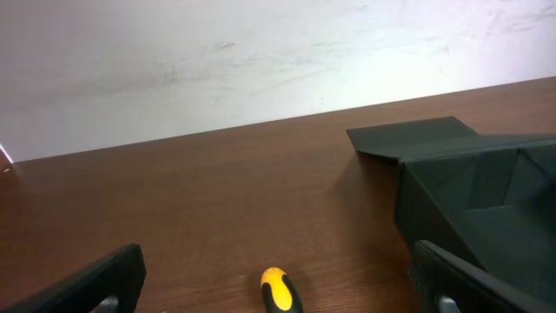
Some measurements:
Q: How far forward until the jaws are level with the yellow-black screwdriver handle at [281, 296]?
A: Roughly 8.8 cm
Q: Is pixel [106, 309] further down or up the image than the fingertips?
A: Down
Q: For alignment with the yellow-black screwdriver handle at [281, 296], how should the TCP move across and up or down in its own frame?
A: 0.2 cm right, 13.5 cm down
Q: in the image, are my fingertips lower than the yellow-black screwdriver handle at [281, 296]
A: No
